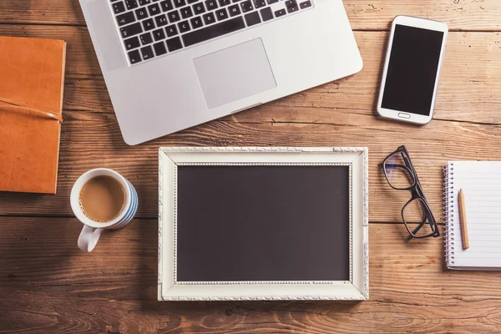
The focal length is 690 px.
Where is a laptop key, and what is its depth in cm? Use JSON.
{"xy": [214, 31], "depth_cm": 97.3}
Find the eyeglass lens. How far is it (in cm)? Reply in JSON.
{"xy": [398, 171], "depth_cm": 100.6}
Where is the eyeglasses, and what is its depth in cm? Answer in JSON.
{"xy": [417, 199], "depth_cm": 100.4}
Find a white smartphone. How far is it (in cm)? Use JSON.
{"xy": [412, 69], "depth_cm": 99.9}
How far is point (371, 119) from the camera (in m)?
1.011
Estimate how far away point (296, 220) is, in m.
0.962
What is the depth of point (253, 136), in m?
1.008
